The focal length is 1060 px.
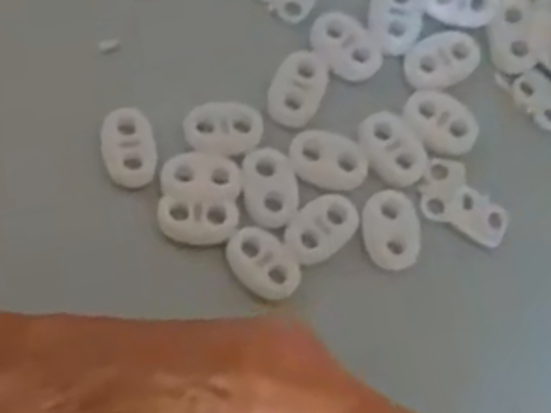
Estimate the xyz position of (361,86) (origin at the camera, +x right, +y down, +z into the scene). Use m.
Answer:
(0.024, -0.033, 0.310)

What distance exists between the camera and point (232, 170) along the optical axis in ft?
0.966

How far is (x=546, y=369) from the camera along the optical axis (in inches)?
11.89

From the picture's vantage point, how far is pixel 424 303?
0.299m

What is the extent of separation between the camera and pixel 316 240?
294mm

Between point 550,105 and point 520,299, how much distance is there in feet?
0.189

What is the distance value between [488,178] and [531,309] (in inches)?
1.51

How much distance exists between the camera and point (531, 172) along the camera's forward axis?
0.313 m

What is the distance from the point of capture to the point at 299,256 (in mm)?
294

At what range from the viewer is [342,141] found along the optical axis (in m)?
0.303

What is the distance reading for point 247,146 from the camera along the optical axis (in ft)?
0.980

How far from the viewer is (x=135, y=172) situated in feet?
0.958

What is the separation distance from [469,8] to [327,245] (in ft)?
0.264

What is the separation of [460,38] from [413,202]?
1.99 inches

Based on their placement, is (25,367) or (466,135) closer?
(25,367)

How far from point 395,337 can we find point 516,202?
51mm

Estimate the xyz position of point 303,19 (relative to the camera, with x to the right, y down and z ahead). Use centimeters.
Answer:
(0.7, -5.3, 31.4)

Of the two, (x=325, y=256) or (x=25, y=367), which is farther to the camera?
(x=325, y=256)

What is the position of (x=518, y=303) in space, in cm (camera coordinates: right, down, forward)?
(6.7, 2.7, 30.2)
